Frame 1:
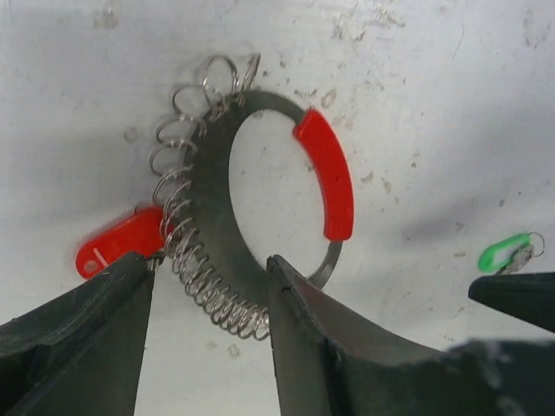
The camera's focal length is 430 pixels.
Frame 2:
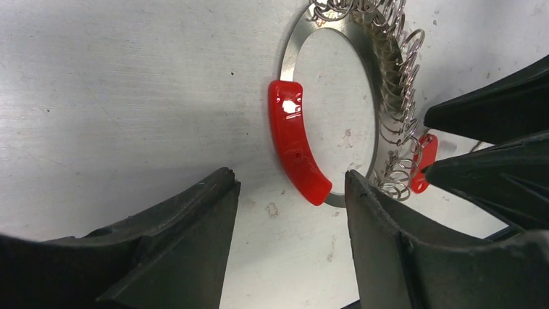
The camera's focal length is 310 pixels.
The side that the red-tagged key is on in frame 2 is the right.
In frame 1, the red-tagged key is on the left.
